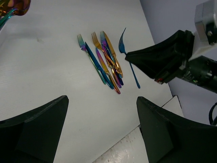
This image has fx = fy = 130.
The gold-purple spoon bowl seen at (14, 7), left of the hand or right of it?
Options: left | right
left
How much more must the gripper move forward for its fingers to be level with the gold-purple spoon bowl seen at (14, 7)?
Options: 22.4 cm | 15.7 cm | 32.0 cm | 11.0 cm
22.4 cm
